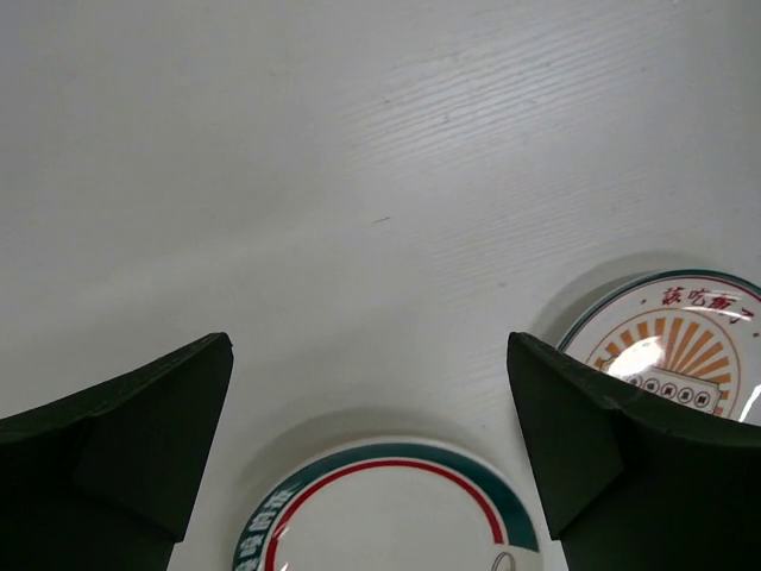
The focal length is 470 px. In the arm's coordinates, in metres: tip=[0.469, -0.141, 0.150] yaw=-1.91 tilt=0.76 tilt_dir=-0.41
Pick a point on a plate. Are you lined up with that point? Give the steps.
Plate: pixel (400, 502)
Going straight down, the gripper lands at: (359, 291)
Offset right in the image: about 0.026 m
Offset up in the image: about -0.139 m
Image right, in the arm's axes = (cos(yaw), sin(yaw)) = (cos(-1.91), sin(-1.91)) = (-0.333, -0.943)
Image up, in the arm's axes = (-sin(yaw), cos(yaw)) = (0.943, -0.333)
Move = offset right * image right + offset up * image up = 0.026 * (-0.333, -0.943) + (-0.139) * (0.943, -0.333) = (-0.140, 0.022) m
Goal = tip + move = (0.469, -0.141) + (-0.140, 0.022) = (0.329, -0.119) m
Length of the move = sqrt((-0.140)^2 + 0.022^2) = 0.142 m
Lined up (within 0.02 m)? 0.142 >= 0.02, so no
